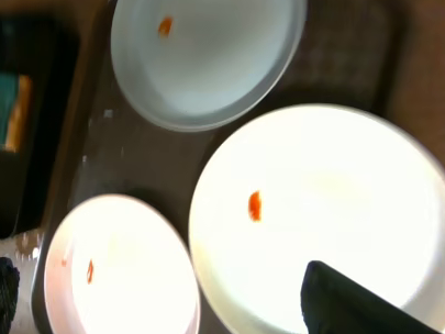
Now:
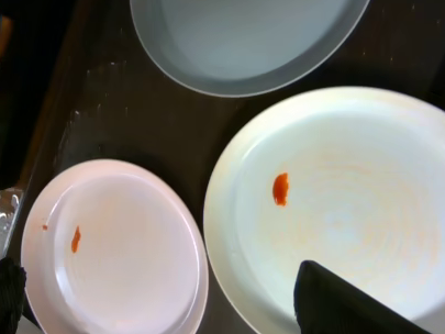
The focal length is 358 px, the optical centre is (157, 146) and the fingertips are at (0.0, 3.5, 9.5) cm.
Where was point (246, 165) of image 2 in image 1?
[223, 185]
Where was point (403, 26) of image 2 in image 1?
[340, 47]
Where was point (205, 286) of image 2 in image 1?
[198, 306]
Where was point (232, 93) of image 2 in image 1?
[203, 125]
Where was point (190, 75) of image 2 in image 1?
[168, 114]
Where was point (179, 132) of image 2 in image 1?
[166, 165]
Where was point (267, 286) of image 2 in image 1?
[254, 301]
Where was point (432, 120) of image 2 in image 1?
[372, 127]
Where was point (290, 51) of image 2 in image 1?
[247, 83]
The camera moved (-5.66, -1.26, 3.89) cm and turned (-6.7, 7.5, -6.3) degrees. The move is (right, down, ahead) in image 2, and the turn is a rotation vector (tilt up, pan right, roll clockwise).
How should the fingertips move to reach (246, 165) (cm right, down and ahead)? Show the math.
Match in image 1: (223, 185)
Lens distortion: small
Corrected for the turn = (223, 185) rotated by (6.7, -7.5, 6.3) degrees = (173, 147)
Parallax in x = 173 - 246 = -73 px
Pixels from centre = 173 - 157 = 16 px
Depth = (focal length * move right - pixels from centre * move ahead) / parallax = (358 * (-5.66) - 16 * 3.89) / (-73) = (-2026.28 - 62.24) / (-73) = -2088.52 / (-73) = 28.6 cm
Right of the camera = (x - centre x) * depth / focal length = (246 - 157) * 28.6 / 358 = 7.1 cm
Down from the camera = (y - centre y) * depth / focal length = (165 - 146) * 28.6 / 358 = 1.5 cm
Offset = (right, down, depth) - fingertips = (7.1, 1.5, 28.6) - (0.0, 3.5, 9.5) = (7.1, -2.0, 19.1) cm
If I closed now, would that point be between the fingertips? no
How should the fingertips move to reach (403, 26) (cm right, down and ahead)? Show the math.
Match in image 1: (340, 47)
Lens distortion: small
Corrected for the turn = (340, 47) rotated by (6.7, -7.5, 6.3) degrees = (301, 26)
Parallax in x = 301 - 403 = -102 px
Pixels from centre = 301 - 157 = 144 px
Depth = (focal length * move right - pixels from centre * move ahead) / parallax = (358 * (-5.66) - 144 * 3.89) / (-102) = (-2026.28 - 560.16) / (-102) = -2586.44 / (-102) = 25.4 cm
Right of the camera ~ 17.7 cm
Down from the camera ~ -8.6 cm
Offset = (right, down, depth) - fingertips = (17.7, -8.6, 25.4) - (0.0, 3.5, 9.5) = (17.7, -12.1, 15.9) cm
If I closed now, would that point be between the fingertips? no
